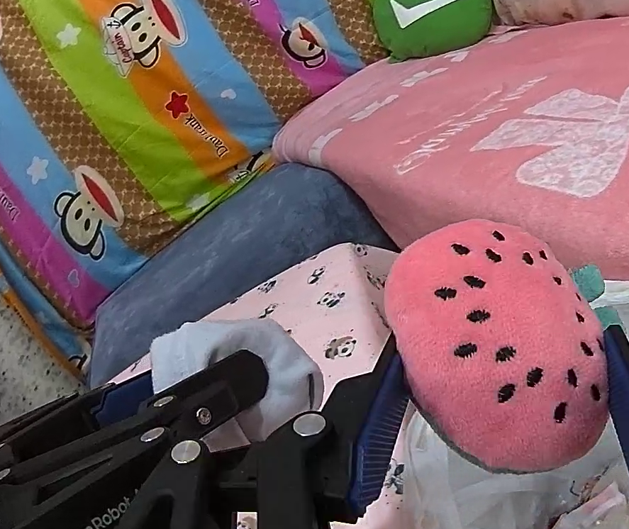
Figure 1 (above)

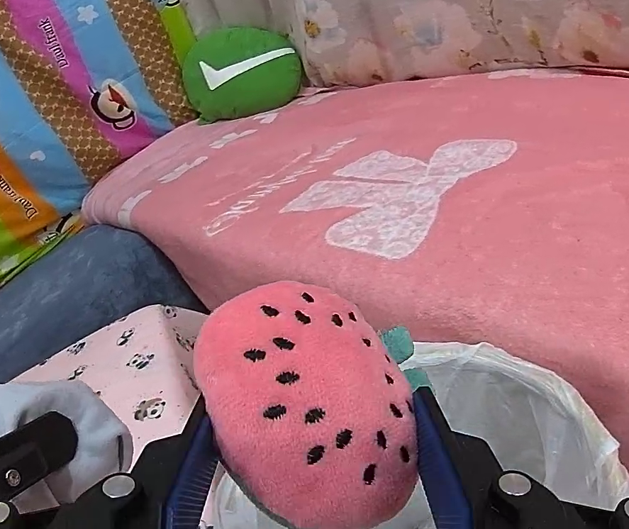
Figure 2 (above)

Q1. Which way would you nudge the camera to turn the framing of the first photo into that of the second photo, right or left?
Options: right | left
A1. right

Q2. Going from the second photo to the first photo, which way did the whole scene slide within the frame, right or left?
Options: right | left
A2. right

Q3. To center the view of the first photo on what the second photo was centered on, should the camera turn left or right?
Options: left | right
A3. right

